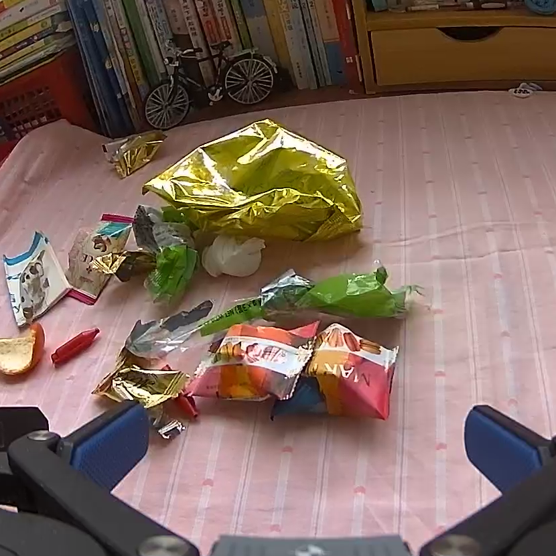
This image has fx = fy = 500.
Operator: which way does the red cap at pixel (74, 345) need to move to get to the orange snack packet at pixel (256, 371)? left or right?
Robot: Right
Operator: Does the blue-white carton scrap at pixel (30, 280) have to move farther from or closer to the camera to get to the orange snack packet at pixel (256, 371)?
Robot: Closer
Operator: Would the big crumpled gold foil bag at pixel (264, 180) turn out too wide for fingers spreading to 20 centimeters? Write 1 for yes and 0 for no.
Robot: 0
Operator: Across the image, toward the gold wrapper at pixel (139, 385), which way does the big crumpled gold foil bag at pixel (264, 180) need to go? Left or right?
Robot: Left
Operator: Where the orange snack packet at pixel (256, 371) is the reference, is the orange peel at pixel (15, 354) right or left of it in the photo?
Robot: Left
